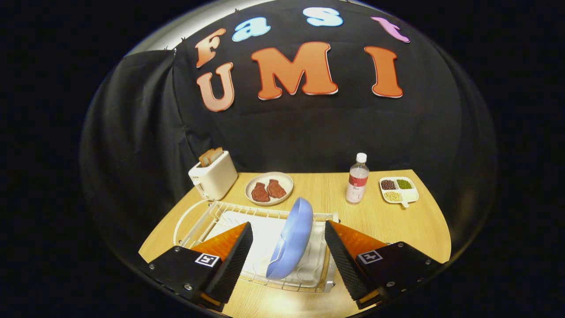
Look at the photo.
Point to the white toaster. Write NOT_FOUND for anything that's not in the picture. x=214, y=176
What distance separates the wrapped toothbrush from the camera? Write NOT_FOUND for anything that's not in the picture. NOT_FOUND
the depth at point x=279, y=147? 712 mm
Give the depth of point x=265, y=112 relative to the camera. 625 mm
